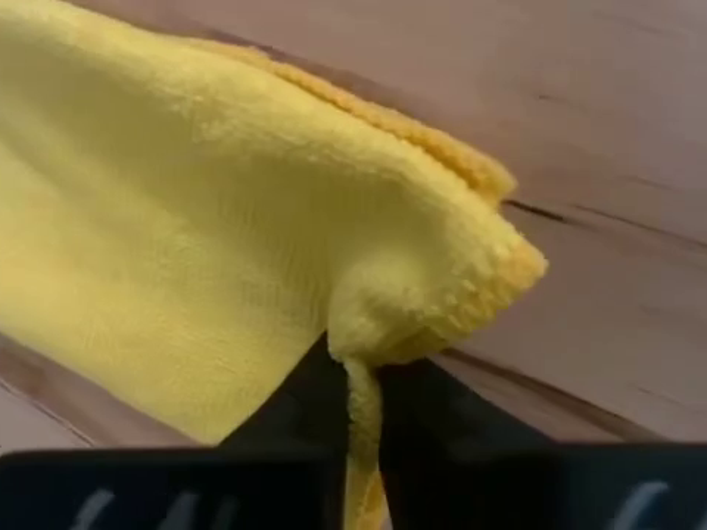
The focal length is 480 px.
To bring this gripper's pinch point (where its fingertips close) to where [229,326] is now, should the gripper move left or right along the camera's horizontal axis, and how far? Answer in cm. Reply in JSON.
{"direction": "left", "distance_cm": 3.3}

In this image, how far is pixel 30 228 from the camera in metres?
0.13

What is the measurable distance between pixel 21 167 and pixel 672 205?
15.5cm

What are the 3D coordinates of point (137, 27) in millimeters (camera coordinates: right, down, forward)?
(-50, -56, 107)

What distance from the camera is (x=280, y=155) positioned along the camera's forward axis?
0.10 meters

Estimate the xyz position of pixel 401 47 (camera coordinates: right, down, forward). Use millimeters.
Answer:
(9, -42, 93)

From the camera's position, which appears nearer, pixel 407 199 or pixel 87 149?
pixel 407 199

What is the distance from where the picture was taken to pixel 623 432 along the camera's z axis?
0.319 ft

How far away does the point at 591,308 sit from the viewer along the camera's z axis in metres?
0.09

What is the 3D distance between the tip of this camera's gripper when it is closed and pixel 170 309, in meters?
0.05

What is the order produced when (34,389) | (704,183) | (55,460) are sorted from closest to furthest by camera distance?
1. (55,460)
2. (704,183)
3. (34,389)

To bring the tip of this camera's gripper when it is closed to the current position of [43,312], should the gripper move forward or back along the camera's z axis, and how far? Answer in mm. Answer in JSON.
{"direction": "forward", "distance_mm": 23}

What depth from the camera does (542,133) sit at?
0.293 ft

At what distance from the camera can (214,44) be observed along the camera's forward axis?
0.10 metres

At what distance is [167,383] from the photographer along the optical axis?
0.12 metres

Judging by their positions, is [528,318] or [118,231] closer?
[528,318]

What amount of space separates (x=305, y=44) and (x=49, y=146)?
76 mm

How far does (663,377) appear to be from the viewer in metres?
0.09

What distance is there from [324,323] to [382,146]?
0.04m

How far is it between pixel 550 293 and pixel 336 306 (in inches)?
1.64

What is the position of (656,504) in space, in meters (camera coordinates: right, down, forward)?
(0.023, 0.018, 0.038)

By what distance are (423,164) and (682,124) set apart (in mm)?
42

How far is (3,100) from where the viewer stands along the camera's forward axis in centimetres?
12.1

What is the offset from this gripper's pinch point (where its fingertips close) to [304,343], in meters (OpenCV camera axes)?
(-0.013, -0.001, 0.002)

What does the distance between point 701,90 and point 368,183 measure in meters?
0.06

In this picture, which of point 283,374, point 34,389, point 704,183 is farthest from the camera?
point 34,389

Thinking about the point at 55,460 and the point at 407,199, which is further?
the point at 407,199
